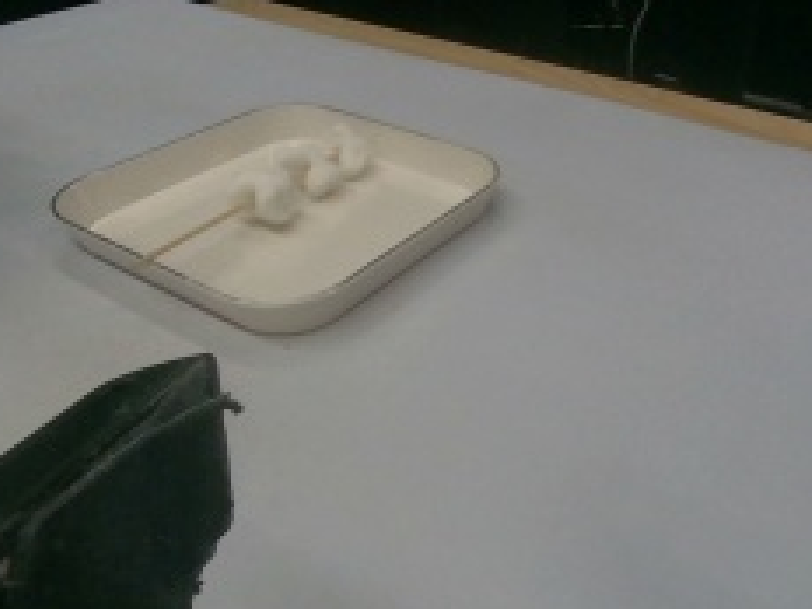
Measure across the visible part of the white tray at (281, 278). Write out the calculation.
True size ~ 15.7 cm
Edge pixels: (139, 275), (468, 147)
Size in the image = sqrt((468 - 139)**2 + (275 - 147)**2) = 353 px
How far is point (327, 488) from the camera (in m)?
0.220
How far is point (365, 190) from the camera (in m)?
0.363
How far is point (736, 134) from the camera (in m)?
0.437
